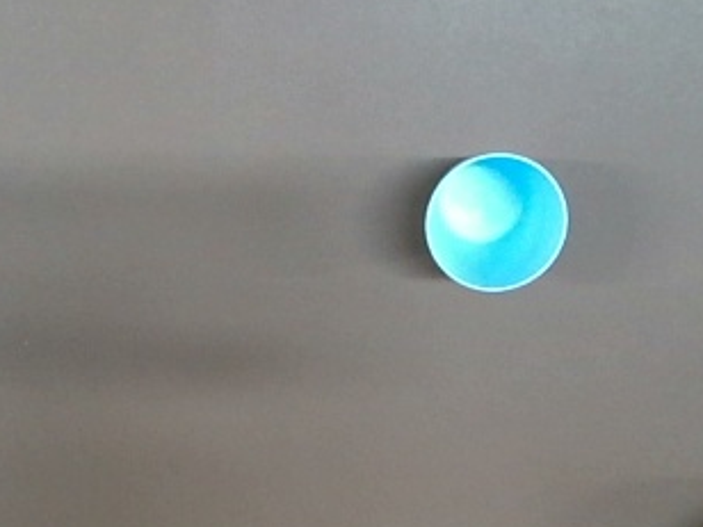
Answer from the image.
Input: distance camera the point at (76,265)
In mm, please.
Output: Roughly 596 mm
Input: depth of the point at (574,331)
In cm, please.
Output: Roughly 59.3 cm
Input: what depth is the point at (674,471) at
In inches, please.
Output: Roughly 24.0 in
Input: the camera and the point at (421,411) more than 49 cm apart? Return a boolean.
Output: True
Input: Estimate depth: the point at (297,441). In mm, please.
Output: Roughly 618 mm
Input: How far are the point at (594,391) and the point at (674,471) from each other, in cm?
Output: Roughly 8.2 cm
